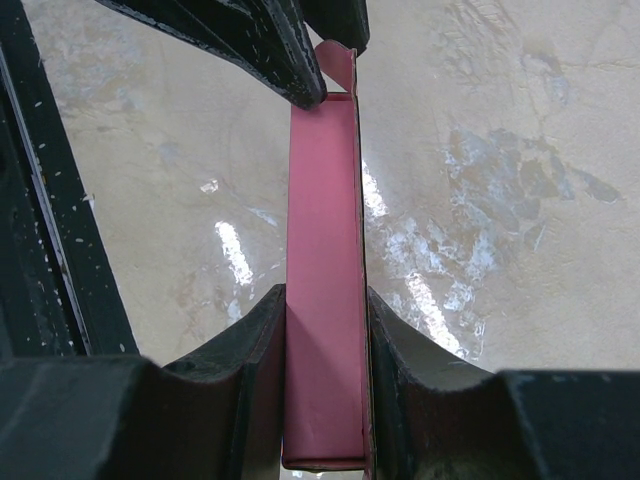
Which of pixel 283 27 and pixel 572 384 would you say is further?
pixel 283 27

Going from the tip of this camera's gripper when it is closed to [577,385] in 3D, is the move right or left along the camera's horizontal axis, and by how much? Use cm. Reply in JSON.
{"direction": "right", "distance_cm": 2.2}

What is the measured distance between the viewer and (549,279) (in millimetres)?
251

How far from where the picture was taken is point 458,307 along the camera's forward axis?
25.4 cm

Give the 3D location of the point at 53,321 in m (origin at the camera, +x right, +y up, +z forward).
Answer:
(-0.197, -0.054, 0.279)

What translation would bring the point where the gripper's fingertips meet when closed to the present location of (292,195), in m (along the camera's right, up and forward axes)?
(-0.011, 0.035, -0.014)

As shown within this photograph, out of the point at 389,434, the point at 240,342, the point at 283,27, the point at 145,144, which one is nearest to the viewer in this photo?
the point at 389,434

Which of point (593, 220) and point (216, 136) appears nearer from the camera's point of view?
point (593, 220)

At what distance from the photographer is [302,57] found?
118 millimetres

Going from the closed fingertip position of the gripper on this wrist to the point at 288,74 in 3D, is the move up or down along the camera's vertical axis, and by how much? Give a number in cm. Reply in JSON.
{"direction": "up", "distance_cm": 7.3}

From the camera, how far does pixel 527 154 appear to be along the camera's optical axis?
268 millimetres

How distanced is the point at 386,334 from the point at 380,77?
0.245m

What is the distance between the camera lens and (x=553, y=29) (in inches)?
11.12

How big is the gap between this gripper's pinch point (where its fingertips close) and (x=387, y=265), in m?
0.122

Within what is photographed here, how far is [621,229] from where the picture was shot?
9.92 inches

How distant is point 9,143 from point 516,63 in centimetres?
39.4

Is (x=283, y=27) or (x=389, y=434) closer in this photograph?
(x=389, y=434)

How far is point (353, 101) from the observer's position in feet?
0.475

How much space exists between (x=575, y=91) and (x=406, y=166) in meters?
0.130

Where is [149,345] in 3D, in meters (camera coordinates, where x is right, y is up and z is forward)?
(-0.124, -0.069, 0.271)

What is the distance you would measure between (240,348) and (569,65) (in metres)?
0.309

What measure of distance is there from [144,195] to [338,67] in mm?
210

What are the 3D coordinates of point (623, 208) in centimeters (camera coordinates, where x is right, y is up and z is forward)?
(19.3, 2.5, 25.4)

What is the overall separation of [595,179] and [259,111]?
23.9 cm

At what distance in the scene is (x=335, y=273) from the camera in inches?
4.94

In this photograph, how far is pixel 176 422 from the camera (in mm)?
43

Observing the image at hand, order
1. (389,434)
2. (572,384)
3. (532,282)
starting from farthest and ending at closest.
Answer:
(532,282) → (389,434) → (572,384)
